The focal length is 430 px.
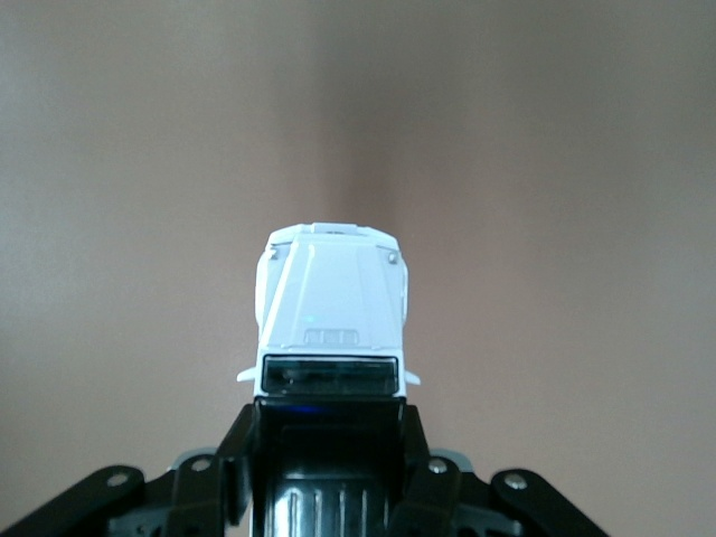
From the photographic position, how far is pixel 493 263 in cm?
38.9

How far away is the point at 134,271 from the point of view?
1.192 ft

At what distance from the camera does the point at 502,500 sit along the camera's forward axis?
10.1cm

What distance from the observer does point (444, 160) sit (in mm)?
376

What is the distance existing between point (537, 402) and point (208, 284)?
0.32 m

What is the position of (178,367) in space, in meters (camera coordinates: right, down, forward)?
(-0.158, 0.084, 0.374)

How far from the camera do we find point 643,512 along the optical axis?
1.400 ft

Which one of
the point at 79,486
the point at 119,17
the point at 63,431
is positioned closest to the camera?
the point at 79,486

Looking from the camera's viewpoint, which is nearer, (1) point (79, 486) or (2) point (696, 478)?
(1) point (79, 486)

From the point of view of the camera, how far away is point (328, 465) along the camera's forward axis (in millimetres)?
122

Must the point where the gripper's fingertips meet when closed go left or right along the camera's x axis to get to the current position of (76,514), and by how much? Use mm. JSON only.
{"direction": "left", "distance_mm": 53}

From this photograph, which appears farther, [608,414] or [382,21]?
[608,414]

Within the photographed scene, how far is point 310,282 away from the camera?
0.13m

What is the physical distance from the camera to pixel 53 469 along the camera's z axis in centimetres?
37.4

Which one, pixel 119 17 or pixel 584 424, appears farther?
pixel 584 424

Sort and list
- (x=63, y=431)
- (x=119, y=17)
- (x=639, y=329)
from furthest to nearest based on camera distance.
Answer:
(x=639, y=329) > (x=63, y=431) > (x=119, y=17)

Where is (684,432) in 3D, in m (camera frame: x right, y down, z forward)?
(0.318, 0.160, 0.422)

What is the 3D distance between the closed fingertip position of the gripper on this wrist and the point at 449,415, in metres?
0.26

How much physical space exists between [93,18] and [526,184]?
1.258 feet

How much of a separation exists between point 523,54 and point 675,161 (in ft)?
0.57

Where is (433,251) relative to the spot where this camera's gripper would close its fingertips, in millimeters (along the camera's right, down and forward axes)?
(75, -77, 219)

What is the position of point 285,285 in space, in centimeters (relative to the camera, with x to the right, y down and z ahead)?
(-2.3, 0.5, 13.4)

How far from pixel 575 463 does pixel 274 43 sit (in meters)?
0.47

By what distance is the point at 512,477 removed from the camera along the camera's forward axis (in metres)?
0.11

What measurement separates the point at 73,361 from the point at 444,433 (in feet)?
1.09

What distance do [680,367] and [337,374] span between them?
42.9cm

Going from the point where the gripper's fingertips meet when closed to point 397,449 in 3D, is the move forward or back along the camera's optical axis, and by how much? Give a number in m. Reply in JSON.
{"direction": "back", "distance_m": 0.038}
